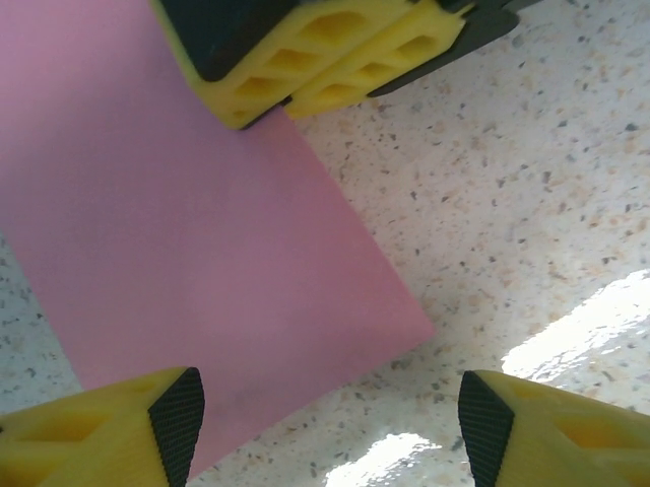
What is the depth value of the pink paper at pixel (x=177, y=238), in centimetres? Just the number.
13.0
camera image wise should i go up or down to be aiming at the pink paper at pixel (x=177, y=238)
up
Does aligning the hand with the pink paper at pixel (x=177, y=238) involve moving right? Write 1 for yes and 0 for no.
0
